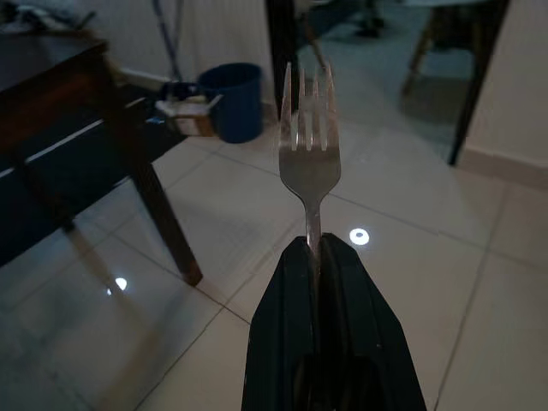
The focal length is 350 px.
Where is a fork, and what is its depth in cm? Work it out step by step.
Position in the image: (309, 169)
Opposite edges: (281, 176), (339, 176)
Size in the image = 339 - 281 = 58 px
Real size ≈ 2.1 cm
Distance = focal length * real size / size in the image = 350 * 2.1 / 58 = 12.7 cm
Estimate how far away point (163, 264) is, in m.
1.06
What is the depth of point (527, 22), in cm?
87.4
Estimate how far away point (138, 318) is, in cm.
93.5
